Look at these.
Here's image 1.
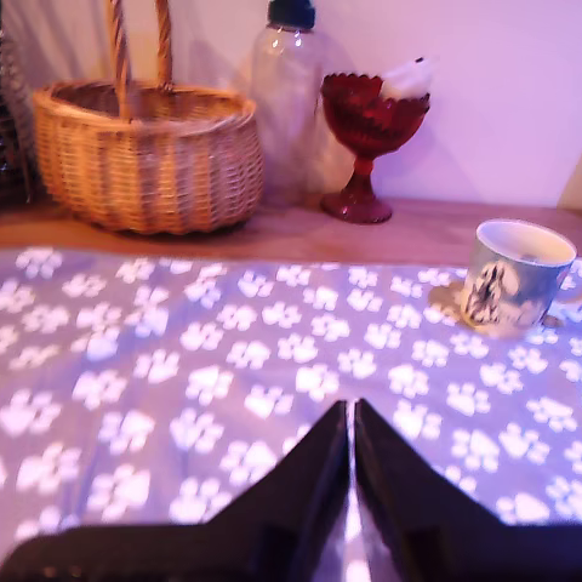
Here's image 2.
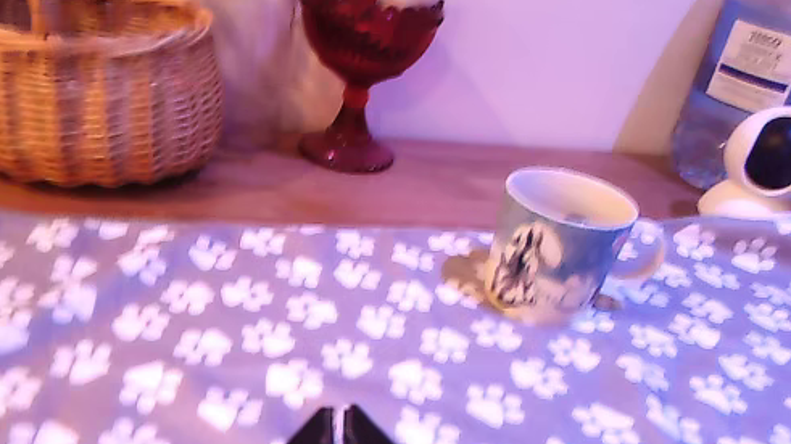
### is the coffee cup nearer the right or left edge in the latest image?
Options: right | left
right

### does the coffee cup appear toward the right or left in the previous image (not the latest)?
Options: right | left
right

